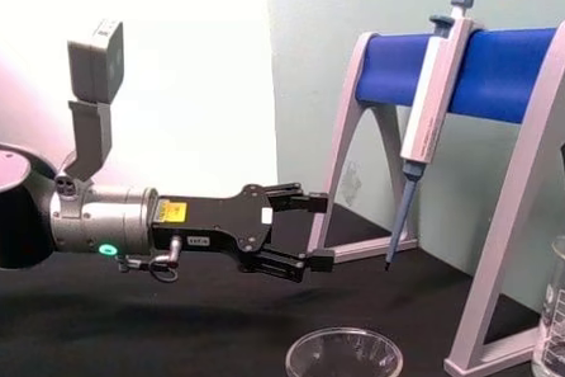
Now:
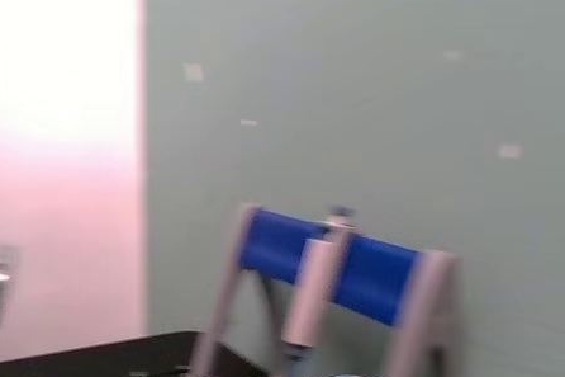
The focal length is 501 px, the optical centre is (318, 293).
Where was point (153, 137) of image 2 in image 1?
[275, 4]
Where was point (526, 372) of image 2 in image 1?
out of view
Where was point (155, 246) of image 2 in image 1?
[282, 122]
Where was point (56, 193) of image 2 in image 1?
[188, 72]
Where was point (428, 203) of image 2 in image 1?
out of view
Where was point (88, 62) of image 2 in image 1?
out of view
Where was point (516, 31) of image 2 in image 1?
out of view
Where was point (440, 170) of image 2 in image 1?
out of view
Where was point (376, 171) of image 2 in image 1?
out of view
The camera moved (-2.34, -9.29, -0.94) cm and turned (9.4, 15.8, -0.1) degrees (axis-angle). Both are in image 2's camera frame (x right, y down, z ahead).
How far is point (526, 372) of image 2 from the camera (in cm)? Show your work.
Same point in image 1: out of view, so can't triangulate
Depth by eye ≈ 45.6 cm
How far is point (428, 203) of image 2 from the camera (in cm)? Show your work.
Same point in image 1: out of view, so can't triangulate
Depth by eye ≈ 51.4 cm
